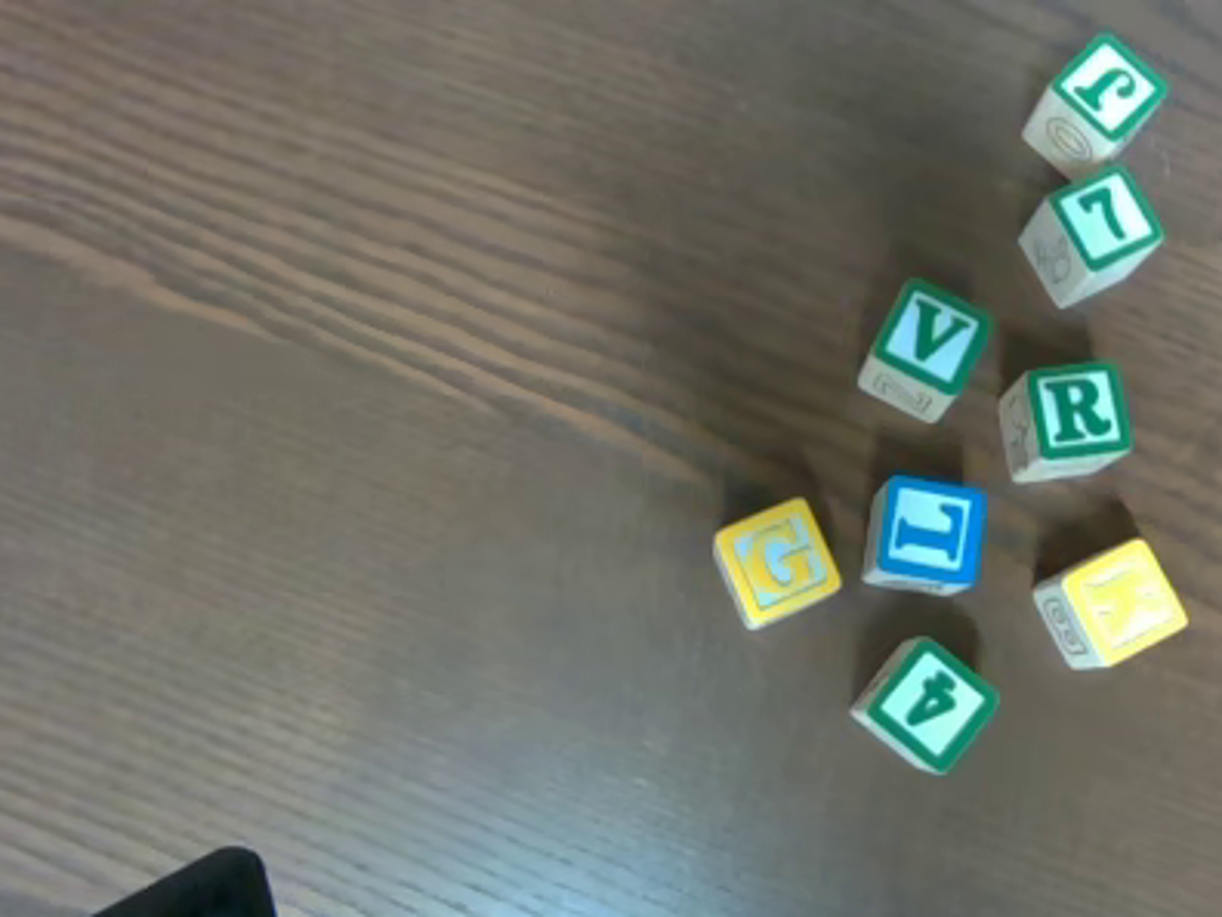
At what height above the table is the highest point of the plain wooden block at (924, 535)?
1.2 inches
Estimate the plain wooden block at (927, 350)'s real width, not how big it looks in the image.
1.3 inches
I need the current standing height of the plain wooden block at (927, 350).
1.2 inches
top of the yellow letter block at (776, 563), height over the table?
1.2 inches
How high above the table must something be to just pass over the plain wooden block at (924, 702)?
1.2 inches
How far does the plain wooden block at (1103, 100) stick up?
1.2 inches
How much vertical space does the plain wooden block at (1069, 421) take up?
1.2 inches
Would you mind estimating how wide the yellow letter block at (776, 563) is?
1.2 inches
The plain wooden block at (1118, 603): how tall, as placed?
1.2 inches
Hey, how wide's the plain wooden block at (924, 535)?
1.3 inches
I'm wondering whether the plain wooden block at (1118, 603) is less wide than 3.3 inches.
yes
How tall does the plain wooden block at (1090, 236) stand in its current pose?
1.2 inches
